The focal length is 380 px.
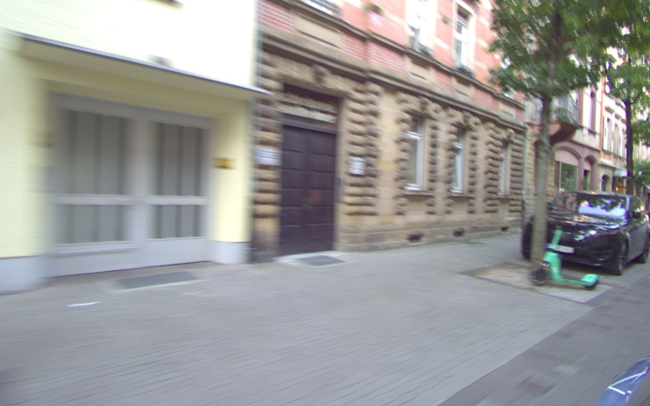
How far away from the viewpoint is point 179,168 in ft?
21.6

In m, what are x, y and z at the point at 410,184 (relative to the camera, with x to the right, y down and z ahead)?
(2.38, -0.49, 10.76)

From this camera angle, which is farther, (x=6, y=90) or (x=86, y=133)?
(x=86, y=133)

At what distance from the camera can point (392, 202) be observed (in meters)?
9.87

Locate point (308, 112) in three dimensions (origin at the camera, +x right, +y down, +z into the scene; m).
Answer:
(-0.37, -1.89, 8.29)

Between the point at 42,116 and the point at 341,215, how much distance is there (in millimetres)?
5950

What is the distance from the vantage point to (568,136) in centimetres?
1731

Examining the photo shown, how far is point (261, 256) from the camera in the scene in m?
7.19

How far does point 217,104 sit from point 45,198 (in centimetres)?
291

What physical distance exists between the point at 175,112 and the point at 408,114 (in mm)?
5940

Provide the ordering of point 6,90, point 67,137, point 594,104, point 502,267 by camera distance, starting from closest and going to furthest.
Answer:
point 6,90 → point 67,137 → point 502,267 → point 594,104

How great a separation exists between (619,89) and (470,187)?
185 inches

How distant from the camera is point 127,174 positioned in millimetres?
6040

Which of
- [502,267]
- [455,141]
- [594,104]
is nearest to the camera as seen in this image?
[502,267]

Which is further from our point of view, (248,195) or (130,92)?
(248,195)

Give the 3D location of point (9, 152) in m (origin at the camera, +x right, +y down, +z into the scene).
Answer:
(-3.97, -0.61, 4.69)

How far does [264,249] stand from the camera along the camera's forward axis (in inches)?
288

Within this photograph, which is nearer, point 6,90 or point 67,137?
point 6,90

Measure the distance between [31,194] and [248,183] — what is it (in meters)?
3.25

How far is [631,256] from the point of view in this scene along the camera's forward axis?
354 inches

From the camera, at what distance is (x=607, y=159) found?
23.7 m

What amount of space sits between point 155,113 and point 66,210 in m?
1.97

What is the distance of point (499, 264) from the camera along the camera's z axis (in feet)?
27.8
